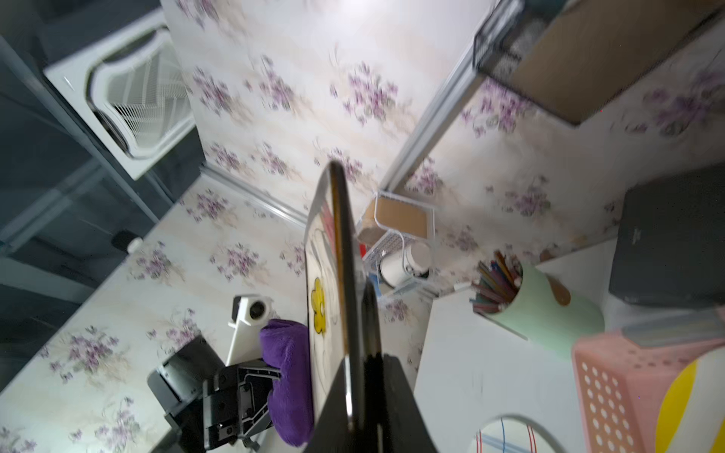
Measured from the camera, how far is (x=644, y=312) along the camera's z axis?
36.3 centimetres

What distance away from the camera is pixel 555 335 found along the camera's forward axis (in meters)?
0.399

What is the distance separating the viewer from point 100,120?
1.521 meters

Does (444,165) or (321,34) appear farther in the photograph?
(444,165)

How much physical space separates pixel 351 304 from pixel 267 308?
283mm

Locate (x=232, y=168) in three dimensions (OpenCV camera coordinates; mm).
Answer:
(-434, -174, 834)

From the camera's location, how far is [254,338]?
1.034 feet

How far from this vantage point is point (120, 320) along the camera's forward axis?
0.656m

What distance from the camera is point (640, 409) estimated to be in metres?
0.317

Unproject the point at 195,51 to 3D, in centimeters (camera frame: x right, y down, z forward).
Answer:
(-36.4, -34.9, 54.5)

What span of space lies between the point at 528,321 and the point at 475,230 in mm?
290

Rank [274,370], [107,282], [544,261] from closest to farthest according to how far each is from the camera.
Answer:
1. [274,370]
2. [544,261]
3. [107,282]

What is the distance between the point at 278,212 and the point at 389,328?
54.3 cm

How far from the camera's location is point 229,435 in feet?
0.859

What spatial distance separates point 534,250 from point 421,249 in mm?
291

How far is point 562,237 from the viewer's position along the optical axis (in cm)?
55.3

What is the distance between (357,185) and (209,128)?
449mm

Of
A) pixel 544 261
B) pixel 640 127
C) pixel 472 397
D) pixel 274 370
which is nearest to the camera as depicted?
pixel 274 370

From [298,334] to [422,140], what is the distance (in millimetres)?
361

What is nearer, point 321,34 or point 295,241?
point 321,34

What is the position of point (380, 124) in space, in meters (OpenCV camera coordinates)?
(0.032, -0.195, 0.527)

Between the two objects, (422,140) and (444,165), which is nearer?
(422,140)

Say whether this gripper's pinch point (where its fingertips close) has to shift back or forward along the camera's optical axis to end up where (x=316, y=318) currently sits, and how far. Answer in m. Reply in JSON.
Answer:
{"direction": "forward", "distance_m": 0.068}

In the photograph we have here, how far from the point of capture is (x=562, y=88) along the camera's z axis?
0.934ft

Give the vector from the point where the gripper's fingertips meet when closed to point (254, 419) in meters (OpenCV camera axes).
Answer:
(-0.113, 0.134, 0.163)

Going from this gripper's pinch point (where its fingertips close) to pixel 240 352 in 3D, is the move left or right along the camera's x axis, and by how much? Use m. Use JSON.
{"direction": "left", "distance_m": 0.149}

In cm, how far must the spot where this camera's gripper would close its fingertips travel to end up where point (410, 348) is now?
88.6
